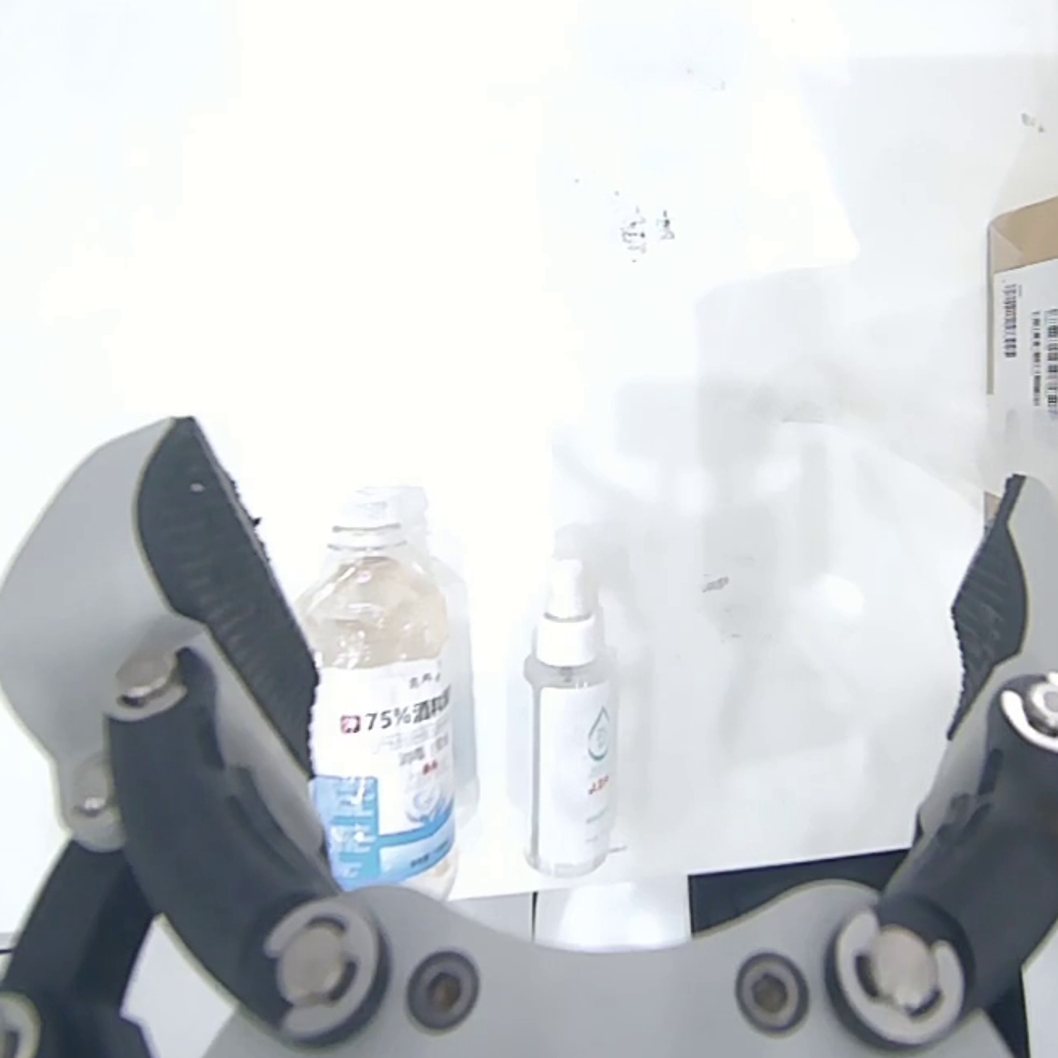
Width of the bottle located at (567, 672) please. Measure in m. About 0.038 m, judging by the image.
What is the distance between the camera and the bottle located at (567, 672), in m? Close to 0.335 m.
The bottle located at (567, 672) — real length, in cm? I make the bottle located at (567, 672) about 14.0 cm.
